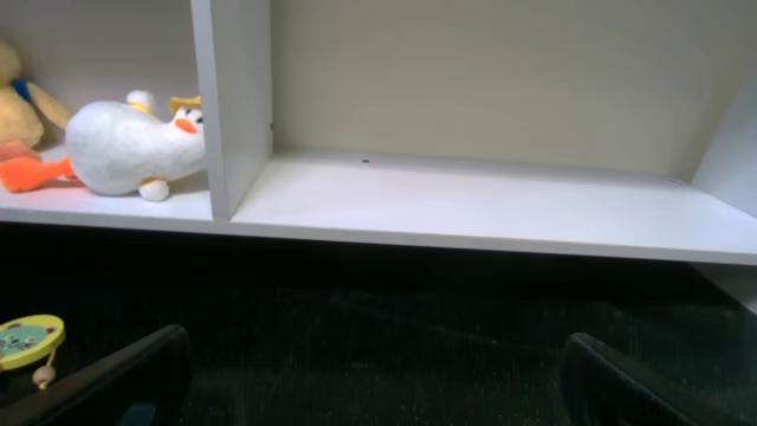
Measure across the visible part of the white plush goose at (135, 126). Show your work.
Actual size ≈ 9.0 cm
Endpoints: (135, 91), (135, 191)
Size in the image = 191 − 91 = 100 px
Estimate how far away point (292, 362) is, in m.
0.30
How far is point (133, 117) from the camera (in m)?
0.31
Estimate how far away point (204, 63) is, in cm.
25.4
